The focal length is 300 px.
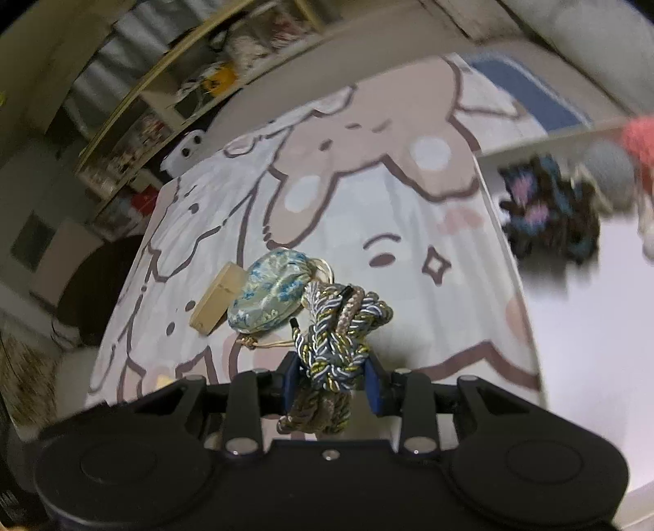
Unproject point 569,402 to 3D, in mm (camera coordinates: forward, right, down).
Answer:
(135, 145, 74)

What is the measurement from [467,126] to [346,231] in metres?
0.188

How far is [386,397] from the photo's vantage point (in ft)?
0.325

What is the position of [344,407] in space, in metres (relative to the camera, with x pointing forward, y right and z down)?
(0.134, 0.005, 0.058)

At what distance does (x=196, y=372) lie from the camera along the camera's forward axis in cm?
29.7

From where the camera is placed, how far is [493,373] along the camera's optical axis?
0.565 feet

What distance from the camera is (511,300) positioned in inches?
7.40

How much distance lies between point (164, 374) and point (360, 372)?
300 millimetres

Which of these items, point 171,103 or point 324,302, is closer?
point 324,302

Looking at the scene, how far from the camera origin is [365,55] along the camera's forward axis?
22.59 inches

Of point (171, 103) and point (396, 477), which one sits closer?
point (396, 477)

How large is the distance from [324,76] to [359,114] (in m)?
0.300

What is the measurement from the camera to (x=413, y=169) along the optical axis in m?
0.301

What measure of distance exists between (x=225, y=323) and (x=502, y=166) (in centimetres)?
30.9

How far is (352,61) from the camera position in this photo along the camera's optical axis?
58.3 cm

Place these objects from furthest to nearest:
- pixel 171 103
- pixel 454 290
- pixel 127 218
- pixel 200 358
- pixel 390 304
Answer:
pixel 127 218
pixel 171 103
pixel 200 358
pixel 390 304
pixel 454 290

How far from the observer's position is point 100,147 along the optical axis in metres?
1.144

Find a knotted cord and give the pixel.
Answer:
(333, 346)
